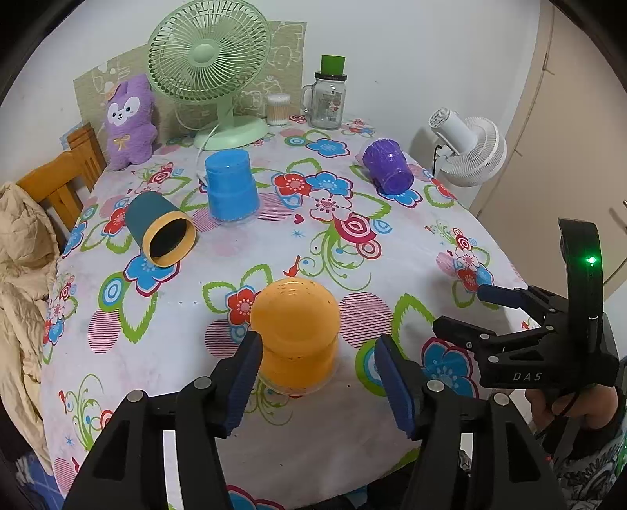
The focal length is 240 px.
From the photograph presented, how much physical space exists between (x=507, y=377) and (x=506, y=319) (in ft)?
0.622

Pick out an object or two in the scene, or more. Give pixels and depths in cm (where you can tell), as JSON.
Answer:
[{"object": "blue cup", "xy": [231, 188], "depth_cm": 25.1}, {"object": "green fan", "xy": [210, 67]}, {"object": "lidded glass jar", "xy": [327, 98]}, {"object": "flowered tablecloth", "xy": [353, 235], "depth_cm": 28.9}, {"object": "purple cup", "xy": [388, 167], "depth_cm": 31.9}, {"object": "teal cup", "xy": [162, 230]}]

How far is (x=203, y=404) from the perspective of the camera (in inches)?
2.50

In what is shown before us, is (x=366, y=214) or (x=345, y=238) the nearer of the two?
(x=345, y=238)

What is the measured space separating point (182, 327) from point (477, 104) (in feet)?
3.971

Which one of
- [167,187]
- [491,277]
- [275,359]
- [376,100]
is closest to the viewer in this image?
[275,359]

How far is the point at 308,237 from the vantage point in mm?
283

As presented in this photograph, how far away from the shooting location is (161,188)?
33.6 cm

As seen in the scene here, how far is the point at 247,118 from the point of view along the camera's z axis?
47.5 cm

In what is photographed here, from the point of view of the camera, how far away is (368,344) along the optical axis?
212 millimetres

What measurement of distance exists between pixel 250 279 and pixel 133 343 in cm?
14.8

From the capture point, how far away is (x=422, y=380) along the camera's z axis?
0.077 meters

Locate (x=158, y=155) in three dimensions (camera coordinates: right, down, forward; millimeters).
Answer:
(-358, -268, 412)

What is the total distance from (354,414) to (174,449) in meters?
0.159

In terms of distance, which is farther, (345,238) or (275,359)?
(345,238)

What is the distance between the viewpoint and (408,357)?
20.6 cm

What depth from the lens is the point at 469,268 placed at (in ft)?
0.905

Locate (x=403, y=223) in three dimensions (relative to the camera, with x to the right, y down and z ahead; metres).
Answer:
(0.120, -0.070, 0.313)
